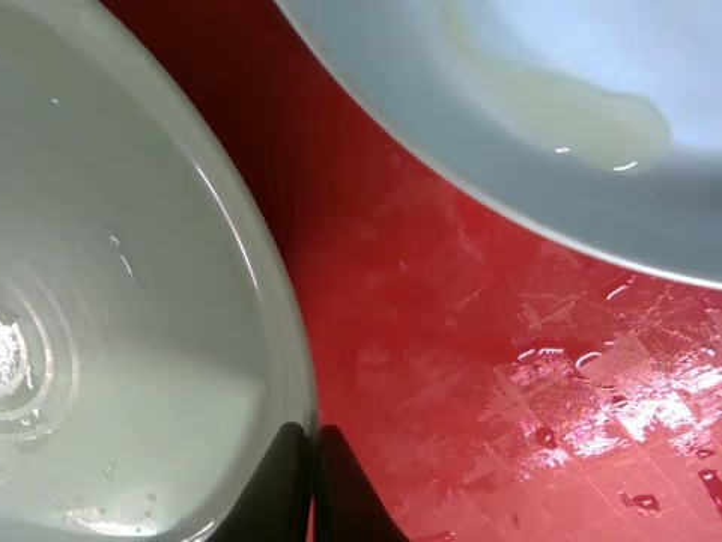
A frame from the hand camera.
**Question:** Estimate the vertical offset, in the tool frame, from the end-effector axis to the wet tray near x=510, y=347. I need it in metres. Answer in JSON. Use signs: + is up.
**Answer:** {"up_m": 0.016}

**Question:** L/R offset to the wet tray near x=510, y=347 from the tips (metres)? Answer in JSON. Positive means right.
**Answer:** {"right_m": 0.041}

